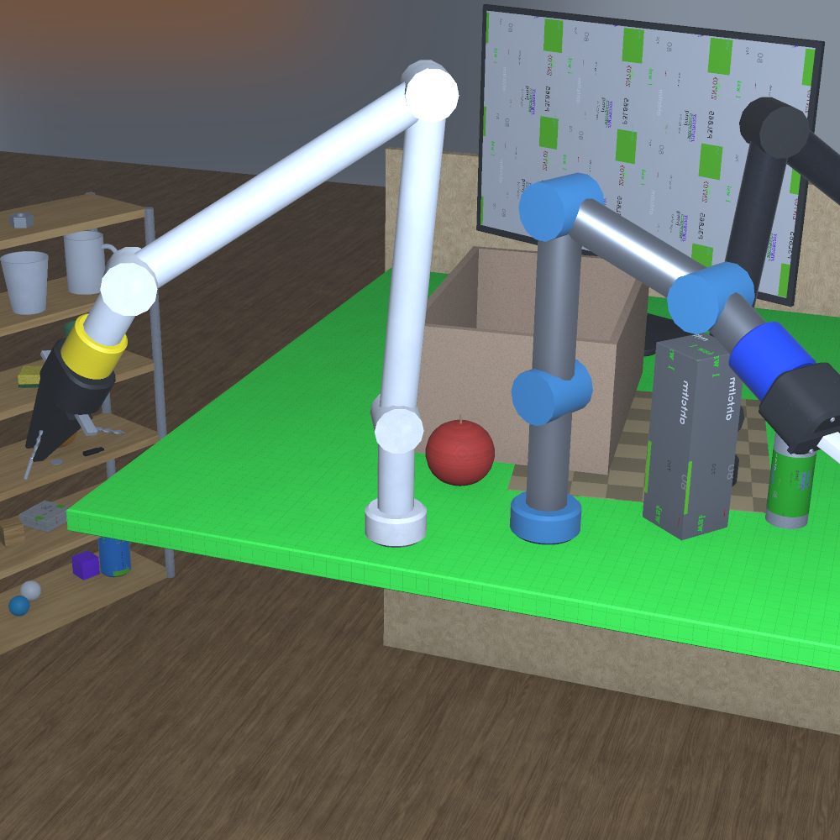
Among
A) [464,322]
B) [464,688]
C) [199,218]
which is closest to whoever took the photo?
[199,218]

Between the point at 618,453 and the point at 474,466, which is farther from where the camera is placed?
the point at 618,453

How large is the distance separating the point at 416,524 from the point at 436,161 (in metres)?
0.399

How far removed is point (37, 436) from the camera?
4.916ft

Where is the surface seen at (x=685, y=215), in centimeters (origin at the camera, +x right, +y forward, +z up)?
(39.6, 212.2, 30.6)

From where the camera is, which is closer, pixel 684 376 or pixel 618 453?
pixel 684 376

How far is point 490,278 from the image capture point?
208.6 cm

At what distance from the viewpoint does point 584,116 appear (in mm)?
2200

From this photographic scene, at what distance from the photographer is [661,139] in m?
2.115

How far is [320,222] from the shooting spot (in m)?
6.080

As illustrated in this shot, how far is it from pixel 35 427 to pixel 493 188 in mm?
1099

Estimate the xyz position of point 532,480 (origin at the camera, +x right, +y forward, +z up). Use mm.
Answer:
(125, 1570, -67)

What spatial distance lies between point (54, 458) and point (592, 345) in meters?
1.546

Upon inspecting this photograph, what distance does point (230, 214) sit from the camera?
1.357 metres

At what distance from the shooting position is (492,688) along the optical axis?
2.753m

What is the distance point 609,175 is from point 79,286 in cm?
117.2

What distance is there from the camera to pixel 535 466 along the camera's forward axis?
1.561 m
